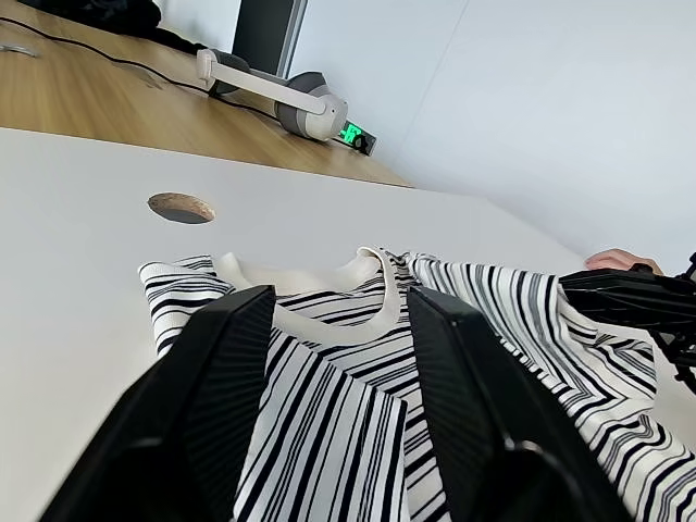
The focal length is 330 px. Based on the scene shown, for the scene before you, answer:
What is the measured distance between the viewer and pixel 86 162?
26.4cm

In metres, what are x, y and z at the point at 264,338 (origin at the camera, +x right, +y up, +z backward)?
(-0.025, -0.017, -0.094)

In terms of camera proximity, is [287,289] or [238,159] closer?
[287,289]

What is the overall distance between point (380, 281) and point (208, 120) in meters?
0.40

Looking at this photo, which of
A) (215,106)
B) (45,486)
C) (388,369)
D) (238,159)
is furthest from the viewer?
(215,106)

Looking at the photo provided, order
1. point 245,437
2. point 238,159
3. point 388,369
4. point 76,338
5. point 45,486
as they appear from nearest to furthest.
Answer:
point 245,437
point 45,486
point 76,338
point 388,369
point 238,159

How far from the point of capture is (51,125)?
293mm

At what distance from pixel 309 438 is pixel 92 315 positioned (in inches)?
4.70

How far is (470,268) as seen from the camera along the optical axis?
0.26 meters

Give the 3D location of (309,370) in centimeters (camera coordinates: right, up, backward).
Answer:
(-2.2, -4.8, -17.5)

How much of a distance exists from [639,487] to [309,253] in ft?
0.88

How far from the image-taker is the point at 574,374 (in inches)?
9.08

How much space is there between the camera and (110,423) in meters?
0.05

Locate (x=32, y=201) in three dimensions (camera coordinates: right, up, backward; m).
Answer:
(-0.200, 0.049, -0.204)

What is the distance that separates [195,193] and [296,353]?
0.640 feet

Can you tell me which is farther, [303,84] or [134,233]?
[303,84]

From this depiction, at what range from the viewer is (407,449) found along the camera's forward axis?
0.16m

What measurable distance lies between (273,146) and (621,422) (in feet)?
1.73

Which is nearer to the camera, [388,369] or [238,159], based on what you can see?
[388,369]

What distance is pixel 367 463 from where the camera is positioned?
14.5 centimetres

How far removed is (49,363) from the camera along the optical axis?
134 millimetres

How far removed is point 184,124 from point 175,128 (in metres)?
0.03

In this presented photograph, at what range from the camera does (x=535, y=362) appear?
23.7 centimetres
